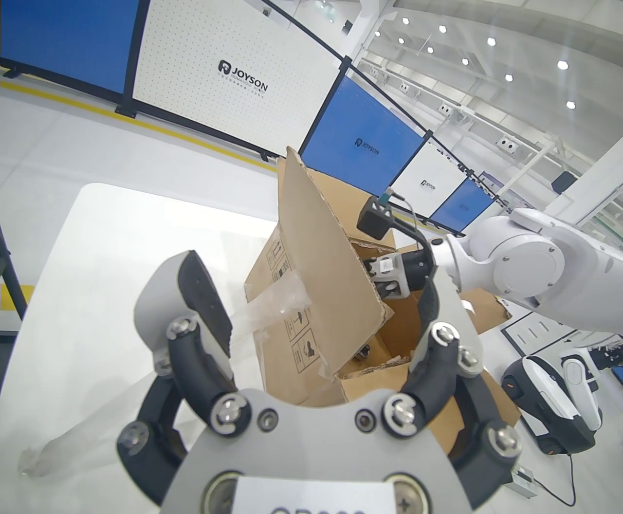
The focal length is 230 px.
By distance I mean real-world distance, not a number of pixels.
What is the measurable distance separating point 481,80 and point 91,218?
7.63m

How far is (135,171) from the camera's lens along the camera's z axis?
1389 millimetres

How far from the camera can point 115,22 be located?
1340 mm

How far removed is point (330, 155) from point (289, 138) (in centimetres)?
51.9

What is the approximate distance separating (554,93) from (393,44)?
13.014ft

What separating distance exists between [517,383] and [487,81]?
6635 mm

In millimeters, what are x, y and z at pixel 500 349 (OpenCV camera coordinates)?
(1817, 920, 2217)

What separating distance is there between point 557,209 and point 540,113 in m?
2.15

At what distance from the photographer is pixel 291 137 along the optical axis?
2.32 metres

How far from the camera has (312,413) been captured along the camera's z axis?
0.06 m

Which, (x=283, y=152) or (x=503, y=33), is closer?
(x=283, y=152)

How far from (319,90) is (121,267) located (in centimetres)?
233.3

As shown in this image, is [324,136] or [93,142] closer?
[93,142]

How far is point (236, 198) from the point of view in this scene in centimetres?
174.8

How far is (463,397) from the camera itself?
0.254ft

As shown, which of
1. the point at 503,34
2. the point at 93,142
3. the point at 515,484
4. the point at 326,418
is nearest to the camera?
the point at 326,418

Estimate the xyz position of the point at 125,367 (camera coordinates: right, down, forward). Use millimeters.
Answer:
(-229, 132, 265)

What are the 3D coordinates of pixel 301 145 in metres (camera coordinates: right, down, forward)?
(-0.162, -1.170, 2.419)

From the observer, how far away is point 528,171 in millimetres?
5199

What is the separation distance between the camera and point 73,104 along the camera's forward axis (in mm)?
1459

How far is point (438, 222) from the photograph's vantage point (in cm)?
411.6

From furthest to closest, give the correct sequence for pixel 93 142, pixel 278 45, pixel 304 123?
pixel 304 123 → pixel 278 45 → pixel 93 142

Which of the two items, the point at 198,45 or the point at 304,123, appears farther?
the point at 304,123
